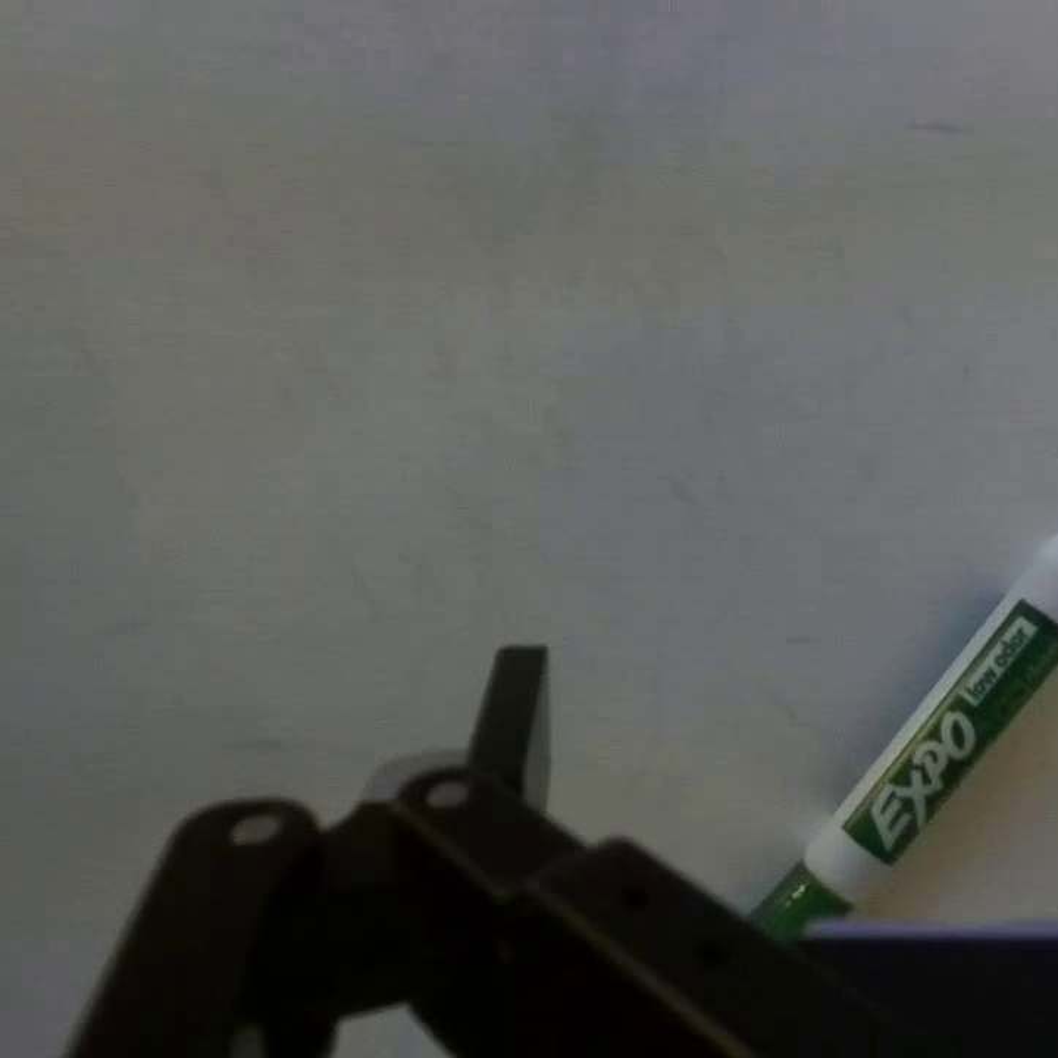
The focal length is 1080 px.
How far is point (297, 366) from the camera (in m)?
0.25
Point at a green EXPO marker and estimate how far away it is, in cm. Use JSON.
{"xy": [1008, 659], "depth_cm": 23.2}
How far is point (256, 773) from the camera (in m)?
0.25
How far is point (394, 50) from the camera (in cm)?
24.4
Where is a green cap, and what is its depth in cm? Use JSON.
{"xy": [800, 901], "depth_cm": 23.9}
